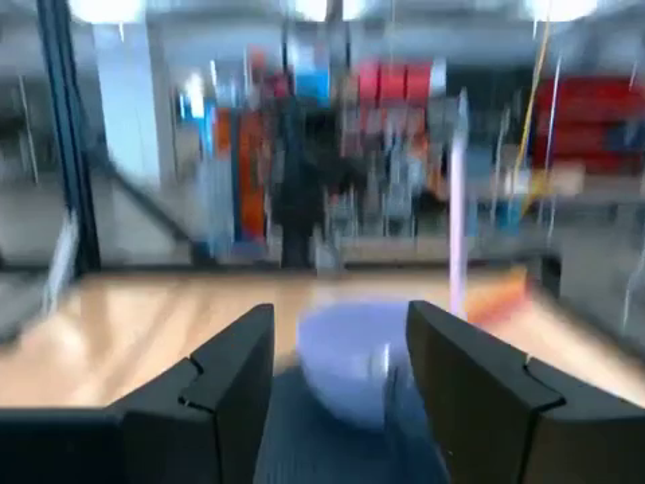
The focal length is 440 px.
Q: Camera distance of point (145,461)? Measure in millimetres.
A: 38 millimetres
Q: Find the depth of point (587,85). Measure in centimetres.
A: 380 centimetres
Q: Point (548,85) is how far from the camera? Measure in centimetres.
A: 382 centimetres
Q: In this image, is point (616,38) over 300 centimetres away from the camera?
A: Yes
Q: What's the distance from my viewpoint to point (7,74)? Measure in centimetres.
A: 397 centimetres
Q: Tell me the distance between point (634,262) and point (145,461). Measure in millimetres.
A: 4234 millimetres
